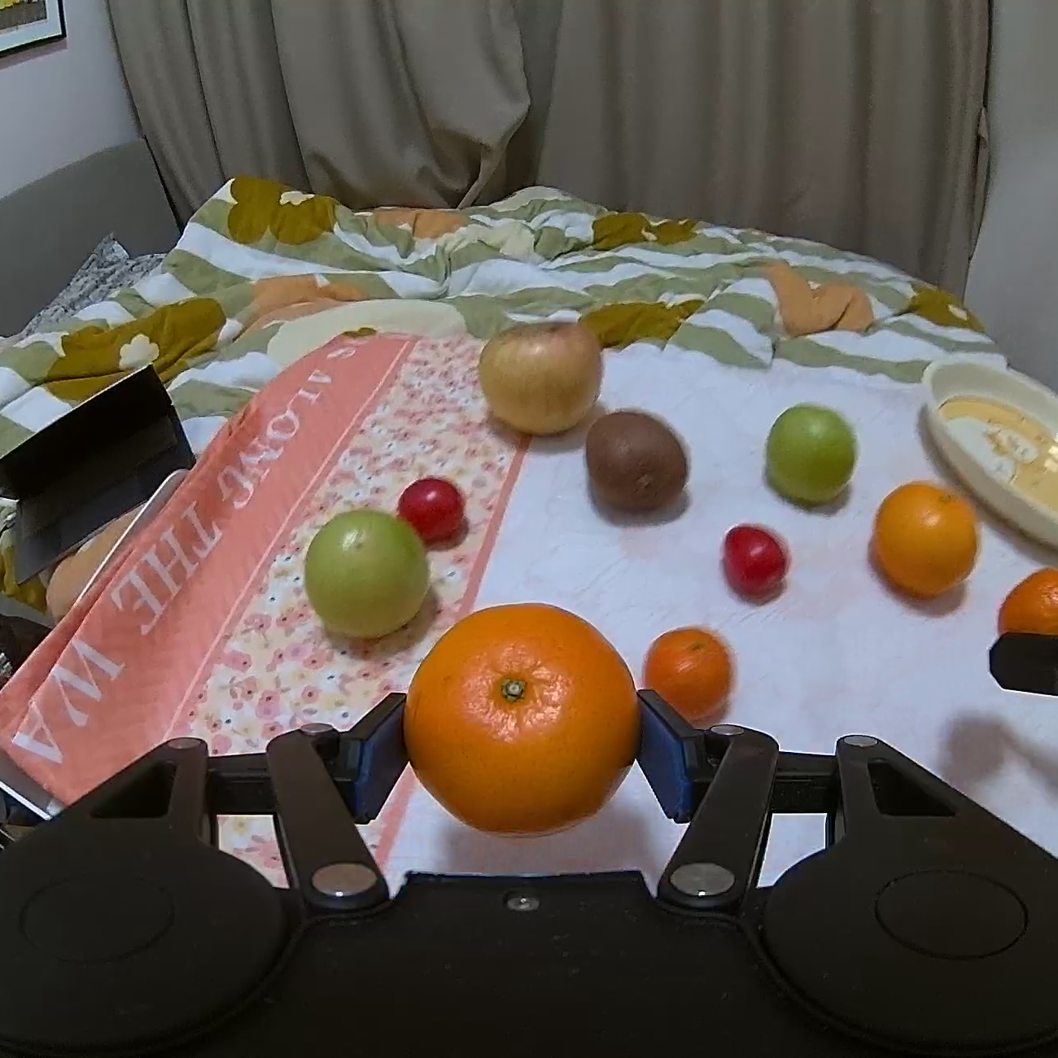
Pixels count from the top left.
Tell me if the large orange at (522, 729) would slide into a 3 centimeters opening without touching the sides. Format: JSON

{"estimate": false}

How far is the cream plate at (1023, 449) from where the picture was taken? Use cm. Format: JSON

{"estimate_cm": 33.5}

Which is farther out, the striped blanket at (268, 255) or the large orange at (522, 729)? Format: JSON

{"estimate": "striped blanket"}

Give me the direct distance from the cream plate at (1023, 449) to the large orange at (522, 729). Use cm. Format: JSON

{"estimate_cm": 44.7}

